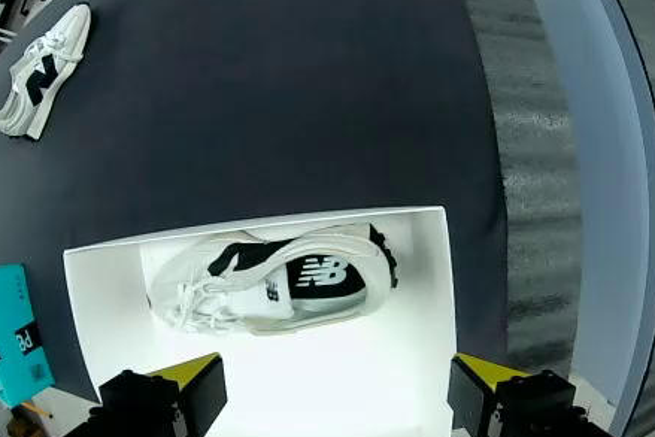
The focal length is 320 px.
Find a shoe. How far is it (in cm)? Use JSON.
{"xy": [237, 281], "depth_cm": 29.2}
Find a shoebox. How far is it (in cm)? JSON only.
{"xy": [333, 419], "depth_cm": 37.9}
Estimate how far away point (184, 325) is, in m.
0.30
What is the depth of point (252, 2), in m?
0.34
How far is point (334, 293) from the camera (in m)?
0.32
